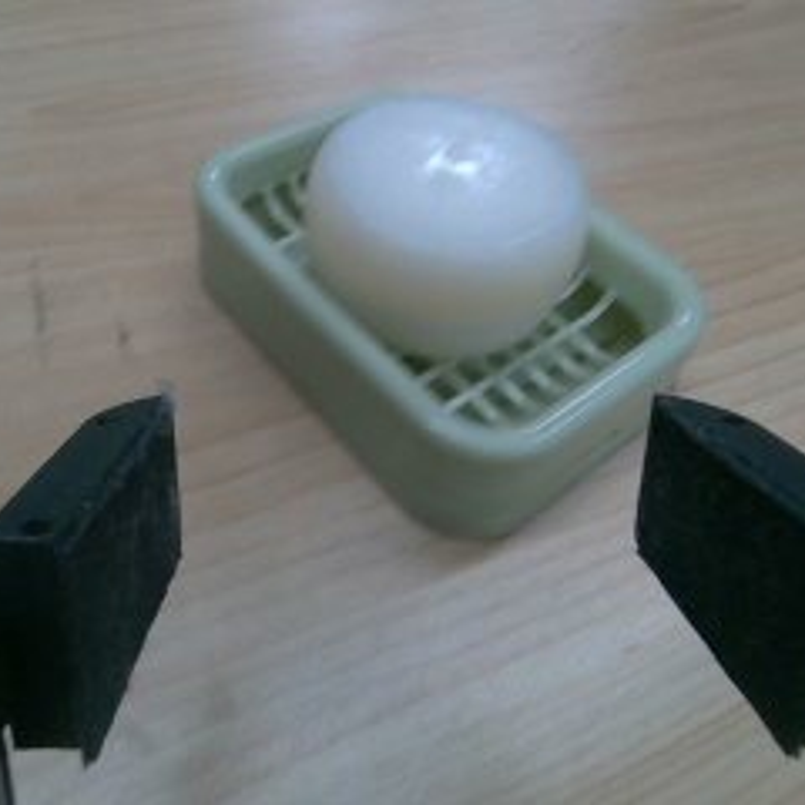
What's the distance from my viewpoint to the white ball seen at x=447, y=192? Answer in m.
0.154 metres.

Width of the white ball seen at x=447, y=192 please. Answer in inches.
2.4 inches.

